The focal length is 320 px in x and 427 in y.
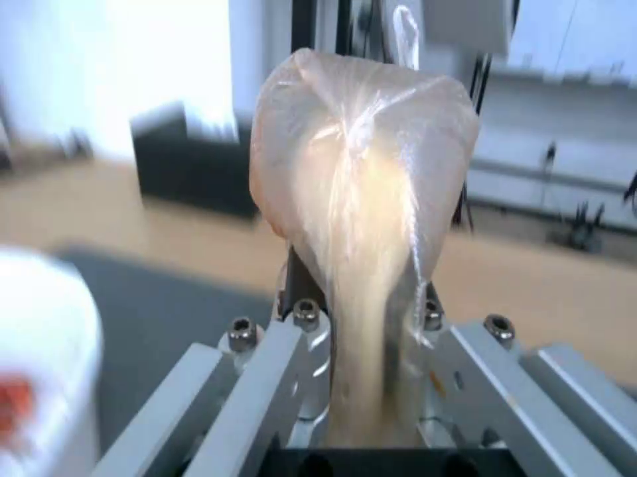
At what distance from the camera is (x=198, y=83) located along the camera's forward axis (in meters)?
0.586

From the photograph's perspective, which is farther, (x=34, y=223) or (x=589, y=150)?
(x=589, y=150)

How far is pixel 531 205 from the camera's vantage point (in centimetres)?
268.8

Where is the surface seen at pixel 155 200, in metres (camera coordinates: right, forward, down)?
(-0.251, 0.491, -0.039)

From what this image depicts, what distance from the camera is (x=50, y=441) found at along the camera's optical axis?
0.150 m

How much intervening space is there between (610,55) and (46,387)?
9.934 ft

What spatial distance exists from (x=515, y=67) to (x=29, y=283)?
2.774 m

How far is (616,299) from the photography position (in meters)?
0.420

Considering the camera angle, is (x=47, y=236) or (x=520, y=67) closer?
(x=47, y=236)

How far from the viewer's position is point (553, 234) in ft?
7.986

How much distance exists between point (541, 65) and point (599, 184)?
0.903 m

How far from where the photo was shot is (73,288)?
205 millimetres

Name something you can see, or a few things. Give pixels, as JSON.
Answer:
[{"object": "bag", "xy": [361, 179]}]

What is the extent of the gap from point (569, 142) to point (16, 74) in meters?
3.157

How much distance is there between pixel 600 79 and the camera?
2.272 meters

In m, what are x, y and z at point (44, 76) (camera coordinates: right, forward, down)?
(-0.561, 0.653, -0.240)

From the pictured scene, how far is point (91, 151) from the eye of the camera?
0.594m

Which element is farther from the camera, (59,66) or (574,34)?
(574,34)
